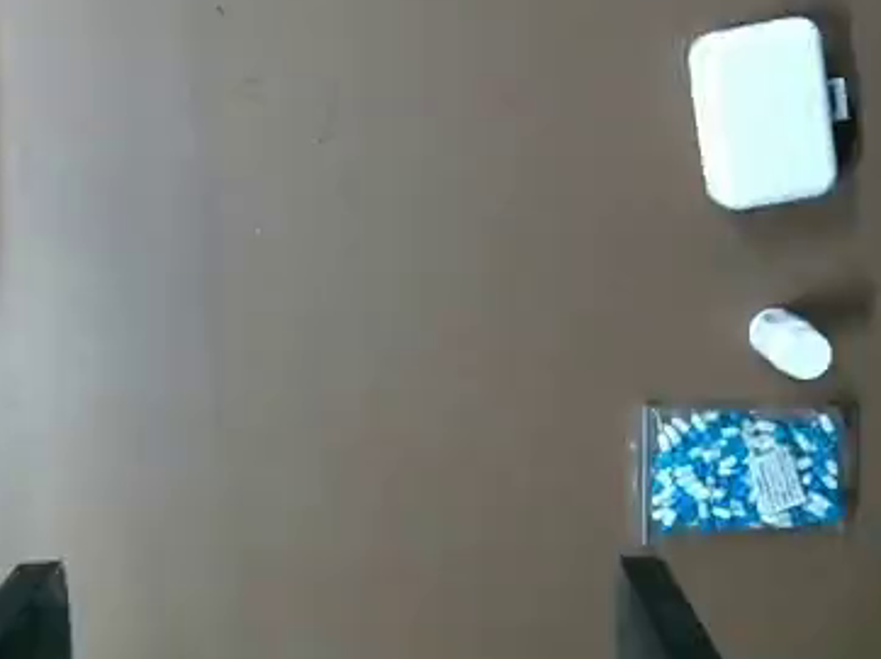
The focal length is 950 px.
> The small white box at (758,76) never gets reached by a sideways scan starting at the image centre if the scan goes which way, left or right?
Left
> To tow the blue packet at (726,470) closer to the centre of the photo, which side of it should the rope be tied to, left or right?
Left
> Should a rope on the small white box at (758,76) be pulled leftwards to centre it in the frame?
Yes
